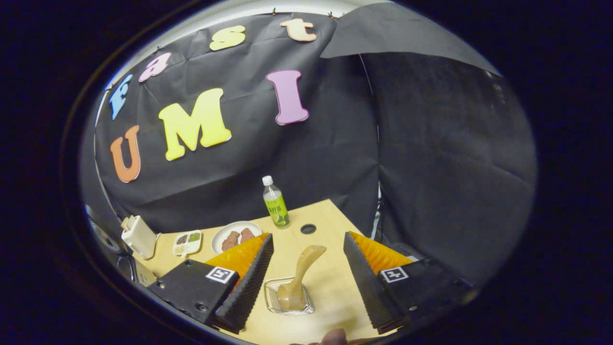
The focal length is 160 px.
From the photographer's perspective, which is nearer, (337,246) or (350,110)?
(337,246)

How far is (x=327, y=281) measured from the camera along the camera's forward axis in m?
0.284

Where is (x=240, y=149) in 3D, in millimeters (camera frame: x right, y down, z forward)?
(-298, -133, 639)

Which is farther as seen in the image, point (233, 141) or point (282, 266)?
point (233, 141)

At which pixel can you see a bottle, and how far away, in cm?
(275,201), 47.5 cm

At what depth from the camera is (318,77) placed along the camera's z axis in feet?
2.114

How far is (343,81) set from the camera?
673 mm

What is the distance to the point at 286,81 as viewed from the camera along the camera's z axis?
2.000ft

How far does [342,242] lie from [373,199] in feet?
1.994

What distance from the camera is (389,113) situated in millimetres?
651

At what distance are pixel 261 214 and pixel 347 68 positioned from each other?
102.8 cm

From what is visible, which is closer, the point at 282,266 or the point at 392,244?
the point at 282,266

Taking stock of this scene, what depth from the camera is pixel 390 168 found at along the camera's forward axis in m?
0.769

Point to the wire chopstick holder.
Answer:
(273, 298)

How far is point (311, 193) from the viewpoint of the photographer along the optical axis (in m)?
0.816

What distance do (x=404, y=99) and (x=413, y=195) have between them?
0.544 meters

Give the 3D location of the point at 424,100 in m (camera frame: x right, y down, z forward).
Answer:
(0.509, -0.365, 0.440)

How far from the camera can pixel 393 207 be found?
798mm

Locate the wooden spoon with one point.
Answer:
[299,278]

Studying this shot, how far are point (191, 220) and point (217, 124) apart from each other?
1.863ft
